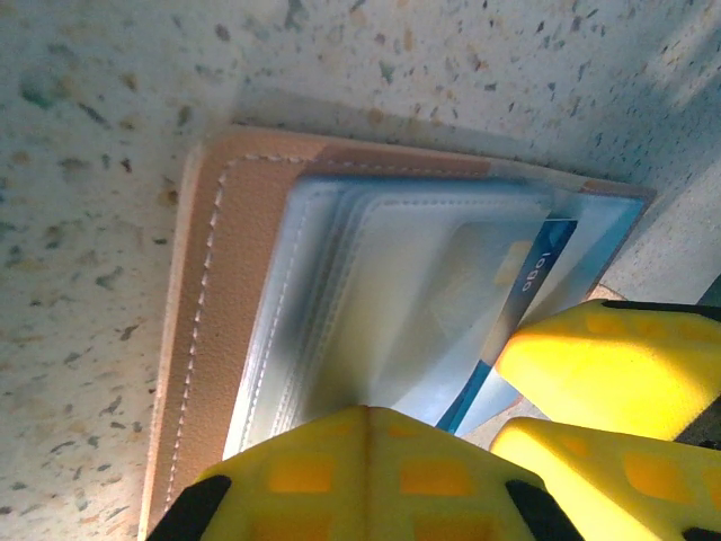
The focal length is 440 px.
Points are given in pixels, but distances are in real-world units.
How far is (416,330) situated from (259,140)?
0.168 ft

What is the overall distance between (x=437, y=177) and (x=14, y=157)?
0.188 ft

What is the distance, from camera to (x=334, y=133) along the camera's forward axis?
0.211 ft

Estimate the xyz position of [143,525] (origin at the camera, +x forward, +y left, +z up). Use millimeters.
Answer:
(80, 40, -47)

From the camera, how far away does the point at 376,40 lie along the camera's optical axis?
6.0 cm

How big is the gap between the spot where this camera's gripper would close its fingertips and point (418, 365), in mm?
18

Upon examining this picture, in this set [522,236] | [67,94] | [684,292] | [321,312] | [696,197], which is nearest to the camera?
[67,94]

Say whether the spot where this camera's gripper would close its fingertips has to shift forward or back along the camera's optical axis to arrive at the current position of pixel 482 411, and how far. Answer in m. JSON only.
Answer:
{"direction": "forward", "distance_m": 0.065}

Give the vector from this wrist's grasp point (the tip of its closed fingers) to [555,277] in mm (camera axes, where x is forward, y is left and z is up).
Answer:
(37, -57, 32)

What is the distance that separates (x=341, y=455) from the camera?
7.0 cm

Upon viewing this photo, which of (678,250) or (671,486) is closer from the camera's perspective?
(671,486)

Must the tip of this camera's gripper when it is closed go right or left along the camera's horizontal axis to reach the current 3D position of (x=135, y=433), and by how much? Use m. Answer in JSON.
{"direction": "left", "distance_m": 0.039}

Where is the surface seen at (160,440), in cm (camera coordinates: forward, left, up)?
(7.0, 3.2, -2.7)

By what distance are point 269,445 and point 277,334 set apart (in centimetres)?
2.0

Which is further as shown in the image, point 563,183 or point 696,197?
point 696,197

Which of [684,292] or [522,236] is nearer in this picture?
[522,236]

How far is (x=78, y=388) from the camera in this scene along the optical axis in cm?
6.1

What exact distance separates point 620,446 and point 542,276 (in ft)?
0.154

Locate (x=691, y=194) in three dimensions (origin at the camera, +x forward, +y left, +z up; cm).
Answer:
(21.4, -16.3, 3.7)

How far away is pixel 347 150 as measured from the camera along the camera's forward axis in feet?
0.198

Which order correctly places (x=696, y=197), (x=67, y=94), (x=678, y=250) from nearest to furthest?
(x=67, y=94) → (x=696, y=197) → (x=678, y=250)

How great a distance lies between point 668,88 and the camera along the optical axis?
0.420ft

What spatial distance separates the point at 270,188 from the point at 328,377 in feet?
0.122

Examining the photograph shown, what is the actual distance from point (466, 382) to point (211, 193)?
0.098 metres

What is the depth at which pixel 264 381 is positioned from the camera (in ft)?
0.237

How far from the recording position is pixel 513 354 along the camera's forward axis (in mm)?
131

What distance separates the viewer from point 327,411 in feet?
0.278
